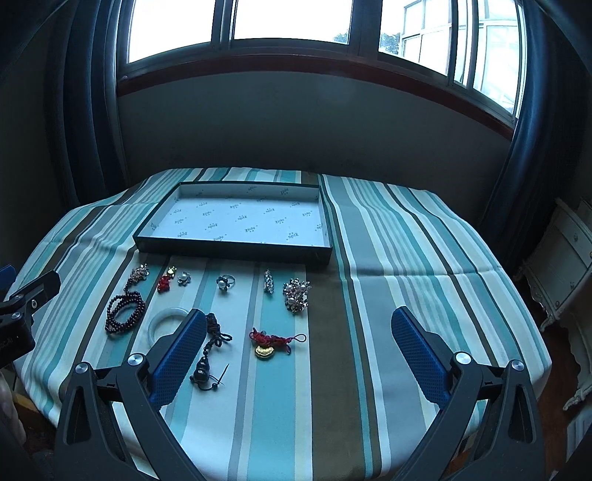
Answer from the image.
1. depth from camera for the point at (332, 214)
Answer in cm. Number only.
46.4
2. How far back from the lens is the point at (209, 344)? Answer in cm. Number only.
22.3
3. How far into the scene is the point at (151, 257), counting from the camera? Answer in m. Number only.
0.323
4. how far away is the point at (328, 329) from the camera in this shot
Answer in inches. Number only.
10.3
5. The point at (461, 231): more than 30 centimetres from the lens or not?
yes
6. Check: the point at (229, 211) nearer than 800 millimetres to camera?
yes
